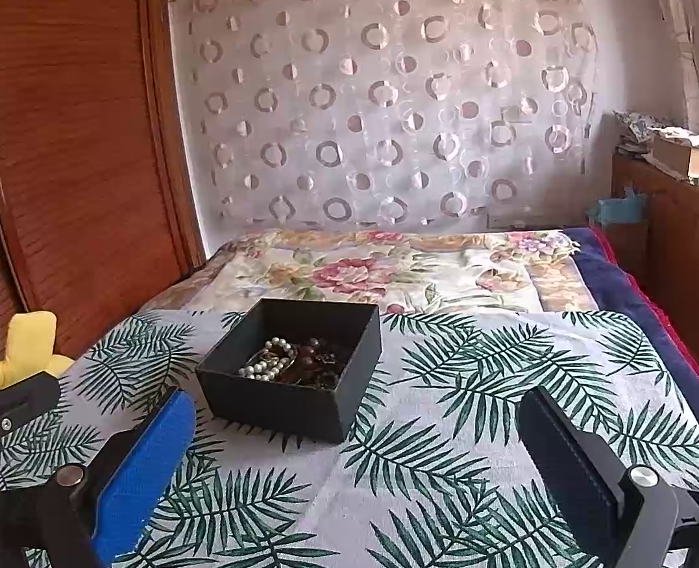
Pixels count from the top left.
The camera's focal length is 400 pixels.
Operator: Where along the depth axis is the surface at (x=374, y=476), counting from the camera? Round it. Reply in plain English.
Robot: The depth of the surface at (x=374, y=476) is 26 cm.
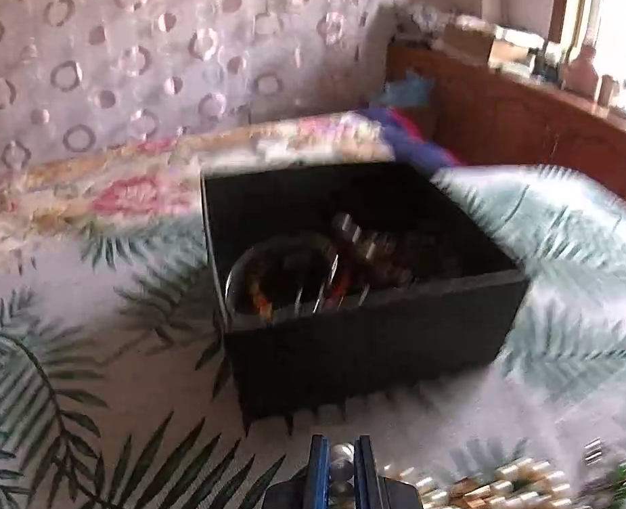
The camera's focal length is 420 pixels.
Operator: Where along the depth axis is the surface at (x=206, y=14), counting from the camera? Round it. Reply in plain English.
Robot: The depth of the surface at (x=206, y=14) is 165 cm.
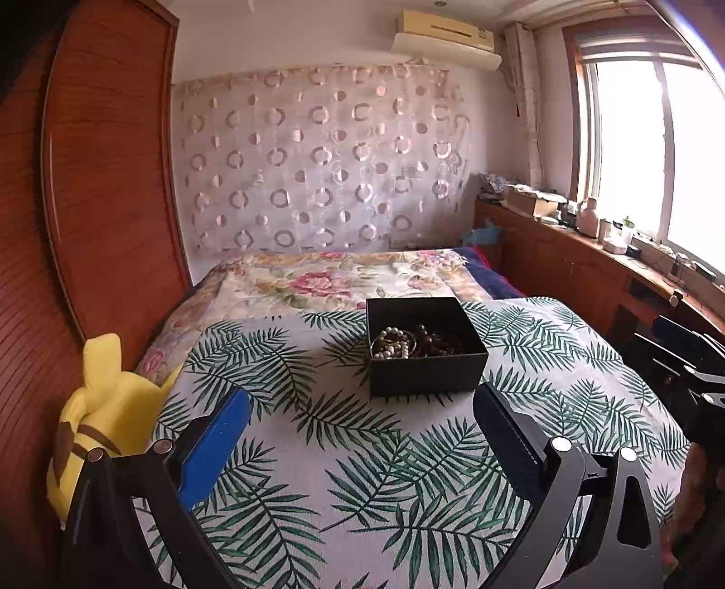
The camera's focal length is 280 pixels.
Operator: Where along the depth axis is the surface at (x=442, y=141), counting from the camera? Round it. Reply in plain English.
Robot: The depth of the surface at (x=442, y=141) is 183 cm.
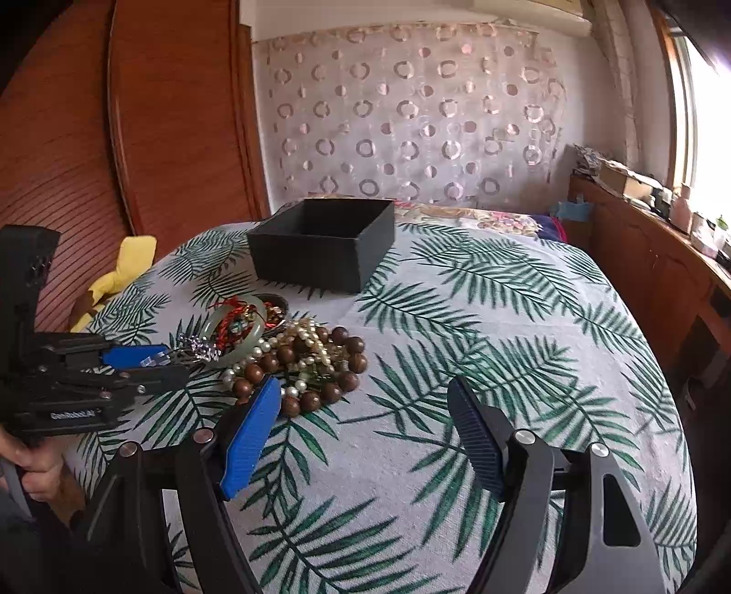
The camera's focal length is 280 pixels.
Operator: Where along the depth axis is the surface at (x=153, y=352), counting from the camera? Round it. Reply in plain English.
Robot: The depth of the surface at (x=153, y=352) is 17 cm.
